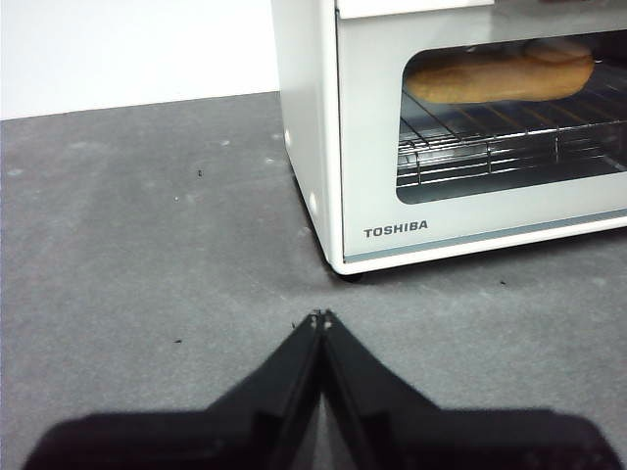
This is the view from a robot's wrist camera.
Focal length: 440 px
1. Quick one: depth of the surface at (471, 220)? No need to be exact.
29 centimeters
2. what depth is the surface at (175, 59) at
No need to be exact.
65 centimeters
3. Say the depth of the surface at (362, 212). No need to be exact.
27 centimeters
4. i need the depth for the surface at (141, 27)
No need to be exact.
62 centimeters
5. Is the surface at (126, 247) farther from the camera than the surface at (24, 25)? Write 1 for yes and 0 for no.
0
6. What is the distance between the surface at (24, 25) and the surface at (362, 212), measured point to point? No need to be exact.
60 centimeters
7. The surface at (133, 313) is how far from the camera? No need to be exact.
30 centimeters
